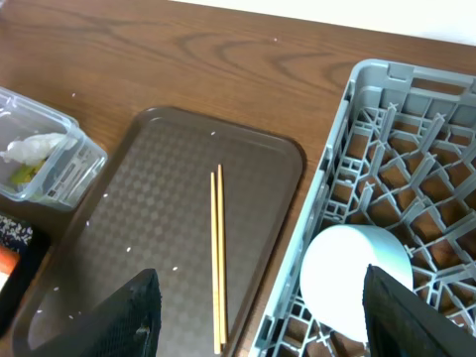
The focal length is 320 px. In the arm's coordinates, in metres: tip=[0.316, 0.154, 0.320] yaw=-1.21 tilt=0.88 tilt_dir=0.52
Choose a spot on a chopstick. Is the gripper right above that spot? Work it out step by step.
Chopstick: pixel (213, 196)
Where the gripper would land: (312, 317)
Offset right in the picture ≈ -0.137 m
Offset up in the picture ≈ 0.163 m
Picture right, in the arm's axes = (cos(yaw), sin(yaw)) = (cos(-1.21), sin(-1.21)) = (0.353, -0.936)
Picture up, in the arm's axes = (-sin(yaw), cos(yaw)) = (0.936, 0.353)
Move = offset right × picture right + offset up × picture up = -0.137 × (0.353, -0.936) + 0.163 × (0.936, 0.353) = (0.104, 0.186) m
New position = tip + move = (0.316, 0.154) + (0.104, 0.186) = (0.420, 0.340) m
Length of the move = √(0.104² + 0.186²) = 0.213 m
Lined up (within 0.02 m)? 0.213 ≥ 0.02, so no
